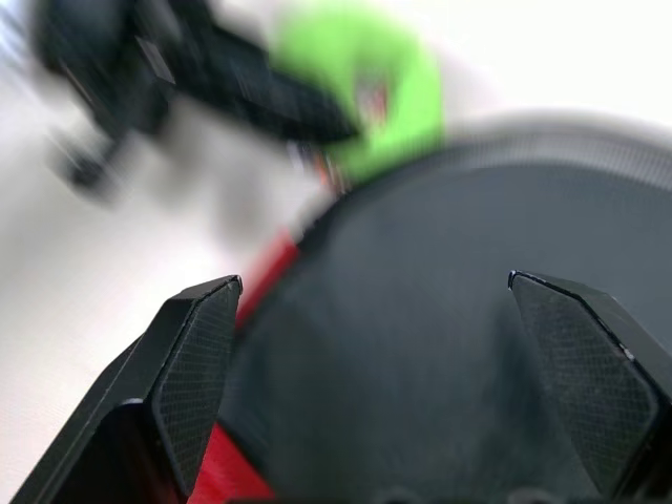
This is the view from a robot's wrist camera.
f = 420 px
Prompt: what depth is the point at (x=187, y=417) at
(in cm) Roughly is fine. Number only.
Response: 7

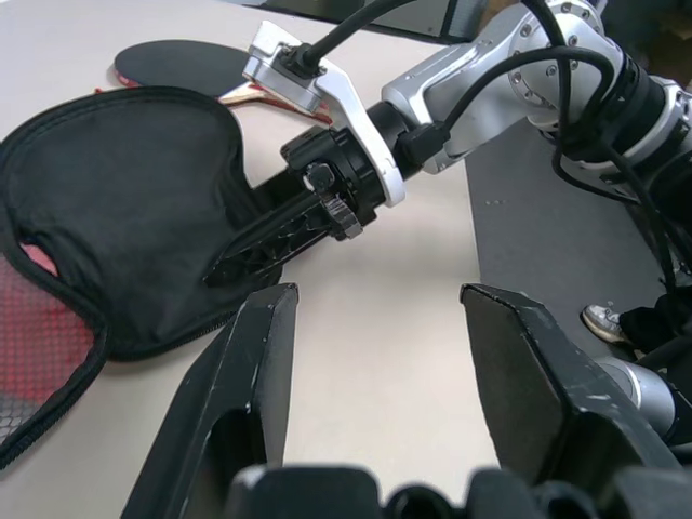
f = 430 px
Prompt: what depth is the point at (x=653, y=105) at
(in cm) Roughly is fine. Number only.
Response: 25

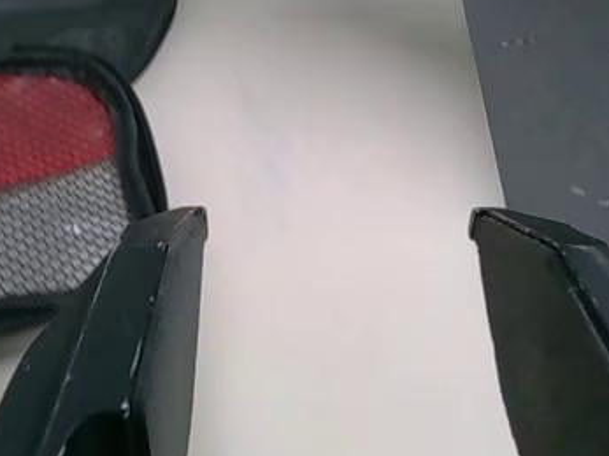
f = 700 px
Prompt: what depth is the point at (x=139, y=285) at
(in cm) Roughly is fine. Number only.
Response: 7

